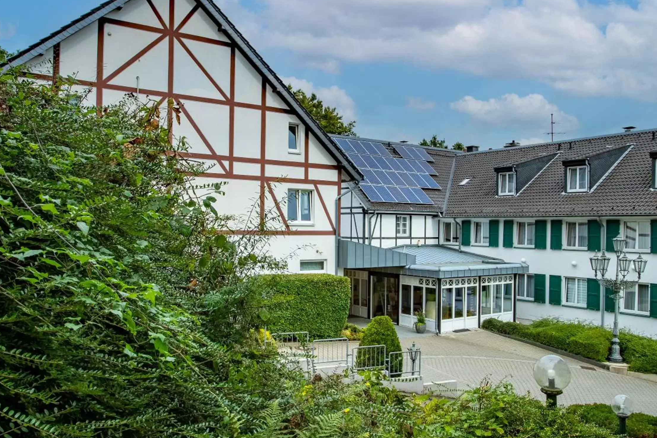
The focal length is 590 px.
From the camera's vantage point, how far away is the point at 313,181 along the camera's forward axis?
2013 cm

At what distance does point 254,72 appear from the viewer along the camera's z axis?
1877cm

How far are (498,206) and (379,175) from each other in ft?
20.9

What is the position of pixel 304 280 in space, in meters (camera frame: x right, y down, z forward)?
(-0.80, 2.02, 19.37)

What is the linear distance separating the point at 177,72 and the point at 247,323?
1537 cm

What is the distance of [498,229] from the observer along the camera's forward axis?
1158 inches

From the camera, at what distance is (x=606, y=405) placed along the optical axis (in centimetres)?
921

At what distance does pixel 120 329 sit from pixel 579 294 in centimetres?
2663

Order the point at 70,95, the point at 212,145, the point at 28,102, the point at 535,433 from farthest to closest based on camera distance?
the point at 212,145
the point at 535,433
the point at 70,95
the point at 28,102

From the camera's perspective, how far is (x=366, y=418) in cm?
334

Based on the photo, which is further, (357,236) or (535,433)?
(357,236)

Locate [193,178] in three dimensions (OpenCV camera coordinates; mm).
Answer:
(-1118, -337, 4876)

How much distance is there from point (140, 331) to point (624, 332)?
23543mm

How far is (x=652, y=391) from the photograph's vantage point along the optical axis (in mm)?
17734

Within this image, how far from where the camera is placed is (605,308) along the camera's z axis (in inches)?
971

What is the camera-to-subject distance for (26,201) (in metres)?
1.89

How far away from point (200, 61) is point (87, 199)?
640 inches

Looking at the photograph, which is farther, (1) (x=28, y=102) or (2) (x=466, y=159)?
(2) (x=466, y=159)

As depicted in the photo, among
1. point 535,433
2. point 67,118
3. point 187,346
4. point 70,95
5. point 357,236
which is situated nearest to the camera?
point 187,346

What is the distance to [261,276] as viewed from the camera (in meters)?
3.42

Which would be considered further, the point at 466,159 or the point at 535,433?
the point at 466,159

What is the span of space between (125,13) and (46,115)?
49.4ft

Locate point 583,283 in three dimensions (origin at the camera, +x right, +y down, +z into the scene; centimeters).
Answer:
(1120, 283, 2575)
